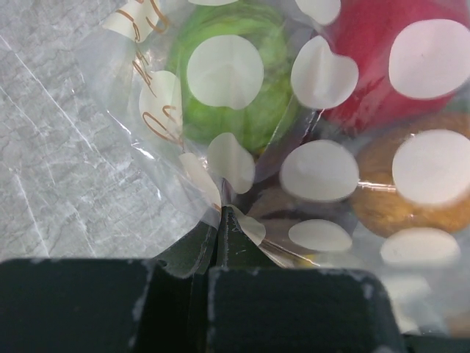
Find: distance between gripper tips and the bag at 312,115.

65 millimeters

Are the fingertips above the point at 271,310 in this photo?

yes

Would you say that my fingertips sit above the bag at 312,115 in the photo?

no

